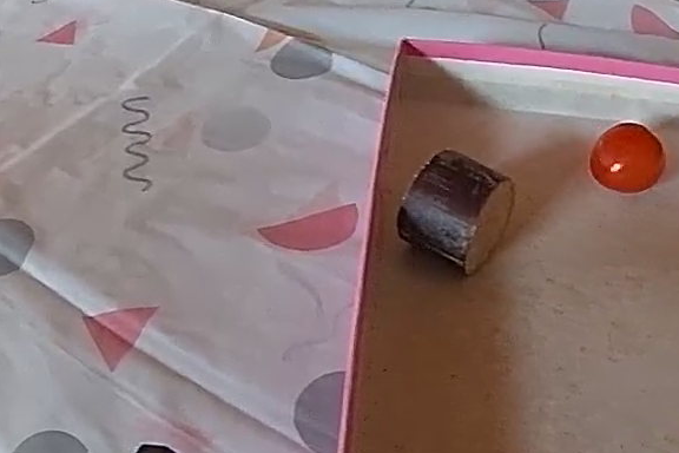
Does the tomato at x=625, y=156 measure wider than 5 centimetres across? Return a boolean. false
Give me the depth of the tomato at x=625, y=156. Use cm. 27.2 centimetres
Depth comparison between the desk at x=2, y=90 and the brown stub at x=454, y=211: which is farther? the desk
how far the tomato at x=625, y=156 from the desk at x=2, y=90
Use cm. 29.7 centimetres
